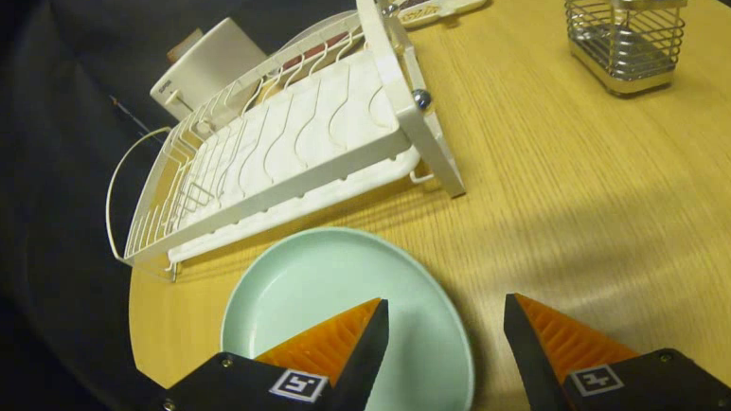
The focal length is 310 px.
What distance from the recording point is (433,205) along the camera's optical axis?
209 millimetres

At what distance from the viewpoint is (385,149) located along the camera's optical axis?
0.153 metres

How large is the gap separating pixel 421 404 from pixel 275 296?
145 millimetres

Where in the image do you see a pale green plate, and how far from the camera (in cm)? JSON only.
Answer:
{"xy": [325, 283], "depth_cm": 21.4}

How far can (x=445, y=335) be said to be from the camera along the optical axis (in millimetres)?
147

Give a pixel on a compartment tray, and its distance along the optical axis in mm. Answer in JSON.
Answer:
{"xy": [443, 1], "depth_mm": 373}

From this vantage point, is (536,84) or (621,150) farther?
(536,84)

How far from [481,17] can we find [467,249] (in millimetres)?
374

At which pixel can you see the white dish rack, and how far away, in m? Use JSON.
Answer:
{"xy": [296, 141], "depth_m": 0.343}

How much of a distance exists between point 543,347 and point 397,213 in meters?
0.151

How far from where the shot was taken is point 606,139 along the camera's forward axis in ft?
0.525

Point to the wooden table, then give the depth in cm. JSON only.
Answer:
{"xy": [637, 188], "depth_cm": 13.2}

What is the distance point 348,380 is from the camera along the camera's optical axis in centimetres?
8.6

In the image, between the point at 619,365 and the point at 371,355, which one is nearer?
the point at 619,365

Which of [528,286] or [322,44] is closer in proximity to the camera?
[528,286]

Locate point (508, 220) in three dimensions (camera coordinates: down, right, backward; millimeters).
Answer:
(11, 85, -173)

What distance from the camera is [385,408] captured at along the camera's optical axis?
14.6 centimetres

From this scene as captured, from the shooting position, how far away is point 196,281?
328 mm

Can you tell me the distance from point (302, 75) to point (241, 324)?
0.388 metres

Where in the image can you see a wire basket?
[626,32]

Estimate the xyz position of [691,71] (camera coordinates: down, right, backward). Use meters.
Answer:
(-0.137, 0.282, -0.132)

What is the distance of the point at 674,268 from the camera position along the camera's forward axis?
9.9cm
